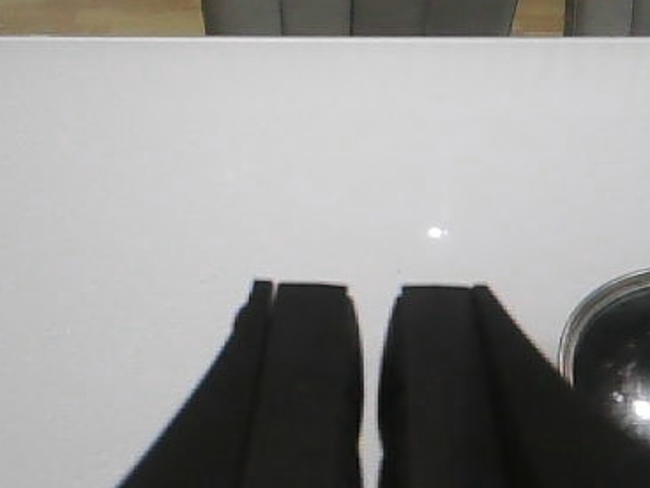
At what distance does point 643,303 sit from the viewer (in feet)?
1.328

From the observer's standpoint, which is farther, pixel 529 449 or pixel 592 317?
pixel 592 317

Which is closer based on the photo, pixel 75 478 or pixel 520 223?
pixel 75 478

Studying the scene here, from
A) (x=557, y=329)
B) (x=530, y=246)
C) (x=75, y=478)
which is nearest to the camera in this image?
(x=75, y=478)

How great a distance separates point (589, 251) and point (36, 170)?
40.6 cm

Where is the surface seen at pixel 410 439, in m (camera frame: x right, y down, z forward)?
(0.009, 0.019, 0.090)

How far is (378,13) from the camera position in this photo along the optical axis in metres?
1.252

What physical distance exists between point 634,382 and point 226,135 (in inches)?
16.55

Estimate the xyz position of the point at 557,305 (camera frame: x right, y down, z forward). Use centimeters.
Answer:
(14.4, 3.8, 53.8)

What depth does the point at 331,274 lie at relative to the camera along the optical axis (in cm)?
56.4

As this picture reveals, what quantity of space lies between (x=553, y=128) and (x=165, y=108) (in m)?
0.329

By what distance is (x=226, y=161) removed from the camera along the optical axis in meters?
0.672

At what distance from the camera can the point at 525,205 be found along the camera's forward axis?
62.2 cm

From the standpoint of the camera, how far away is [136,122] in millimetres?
720

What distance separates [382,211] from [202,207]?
128 millimetres

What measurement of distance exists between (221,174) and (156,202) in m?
0.056

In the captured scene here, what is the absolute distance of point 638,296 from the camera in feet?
1.343

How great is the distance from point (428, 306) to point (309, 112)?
25.06 inches

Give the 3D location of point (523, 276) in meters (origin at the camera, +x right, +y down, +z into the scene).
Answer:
(0.128, 0.021, 0.560)

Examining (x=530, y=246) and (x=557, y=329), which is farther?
(x=530, y=246)

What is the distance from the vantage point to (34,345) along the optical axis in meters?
0.517

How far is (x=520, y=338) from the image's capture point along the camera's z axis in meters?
0.100

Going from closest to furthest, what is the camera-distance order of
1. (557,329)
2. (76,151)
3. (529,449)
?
(529,449)
(557,329)
(76,151)
